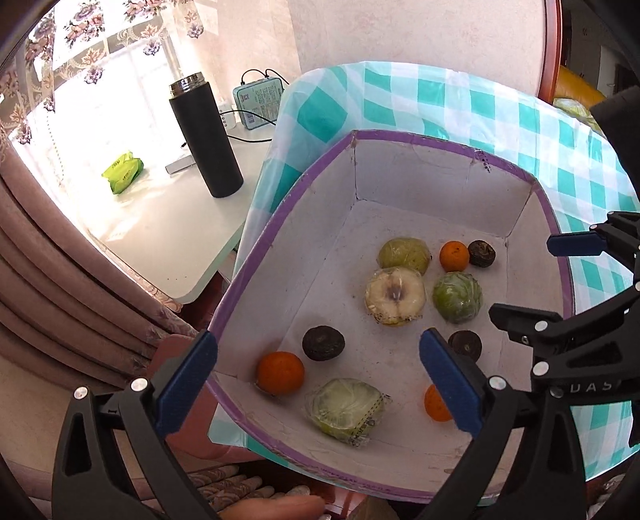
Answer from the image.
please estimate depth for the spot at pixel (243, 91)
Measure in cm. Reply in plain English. That's 49 centimetres.
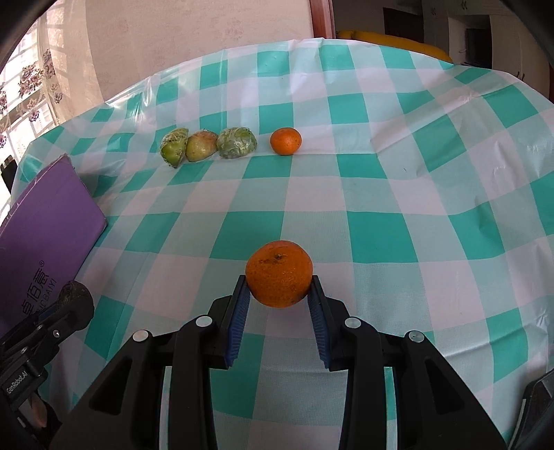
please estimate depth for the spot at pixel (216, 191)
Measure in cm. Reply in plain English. That's 24 centimetres.
